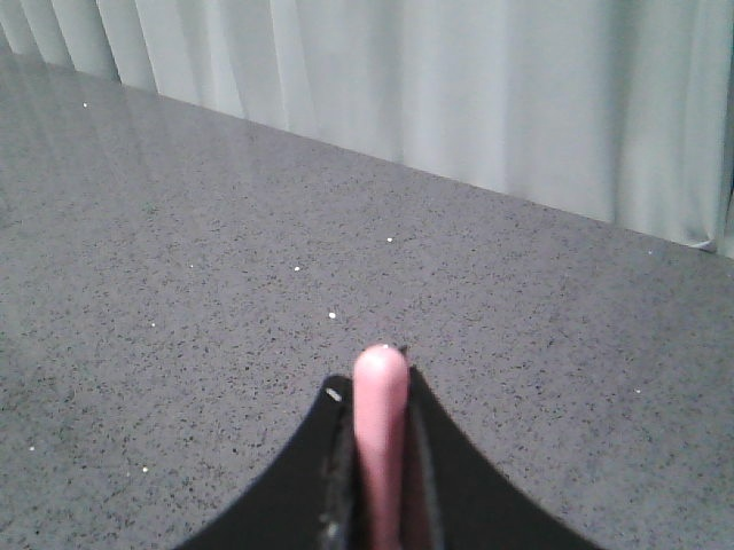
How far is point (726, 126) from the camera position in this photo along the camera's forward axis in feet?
1.466

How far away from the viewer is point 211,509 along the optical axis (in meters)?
0.335

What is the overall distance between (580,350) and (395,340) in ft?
0.454

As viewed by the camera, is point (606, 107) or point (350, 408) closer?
point (350, 408)

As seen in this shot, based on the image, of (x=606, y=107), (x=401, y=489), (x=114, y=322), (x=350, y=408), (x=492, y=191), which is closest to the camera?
(x=401, y=489)

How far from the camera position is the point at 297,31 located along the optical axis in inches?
26.23

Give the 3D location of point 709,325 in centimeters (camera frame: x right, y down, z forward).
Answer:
(26.6, 4.9, 43.8)

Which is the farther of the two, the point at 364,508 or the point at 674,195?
the point at 674,195

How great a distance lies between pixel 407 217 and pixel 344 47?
0.214 m

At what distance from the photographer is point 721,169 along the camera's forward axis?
46.6 cm

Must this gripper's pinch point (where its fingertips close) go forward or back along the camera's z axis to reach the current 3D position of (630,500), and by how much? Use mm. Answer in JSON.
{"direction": "forward", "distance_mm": 211}

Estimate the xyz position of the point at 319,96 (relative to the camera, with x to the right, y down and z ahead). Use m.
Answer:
(-0.055, -0.206, 0.705)

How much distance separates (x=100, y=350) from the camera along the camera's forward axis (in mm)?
448

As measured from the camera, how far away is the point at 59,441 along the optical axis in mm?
379

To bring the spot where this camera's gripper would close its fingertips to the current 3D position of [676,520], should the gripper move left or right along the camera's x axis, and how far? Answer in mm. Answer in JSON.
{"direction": "right", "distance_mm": 171}

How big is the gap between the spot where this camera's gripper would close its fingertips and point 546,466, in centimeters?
27.1

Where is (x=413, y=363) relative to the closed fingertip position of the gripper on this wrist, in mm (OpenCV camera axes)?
(34, 44, 303)

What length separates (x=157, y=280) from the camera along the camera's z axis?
0.519 metres

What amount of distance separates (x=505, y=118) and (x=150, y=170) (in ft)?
1.403

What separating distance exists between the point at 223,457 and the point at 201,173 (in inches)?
16.35

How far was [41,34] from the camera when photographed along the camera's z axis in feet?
3.533

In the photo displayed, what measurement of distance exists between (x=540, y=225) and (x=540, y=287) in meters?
0.099

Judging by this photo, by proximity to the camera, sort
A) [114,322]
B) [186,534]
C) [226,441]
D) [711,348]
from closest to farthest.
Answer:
[186,534], [226,441], [711,348], [114,322]

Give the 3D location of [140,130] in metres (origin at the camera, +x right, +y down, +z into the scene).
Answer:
(-0.316, -0.187, 0.807)

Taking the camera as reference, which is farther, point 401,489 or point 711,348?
point 711,348

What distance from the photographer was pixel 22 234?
59.3cm

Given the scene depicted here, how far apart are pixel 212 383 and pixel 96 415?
3.12 inches
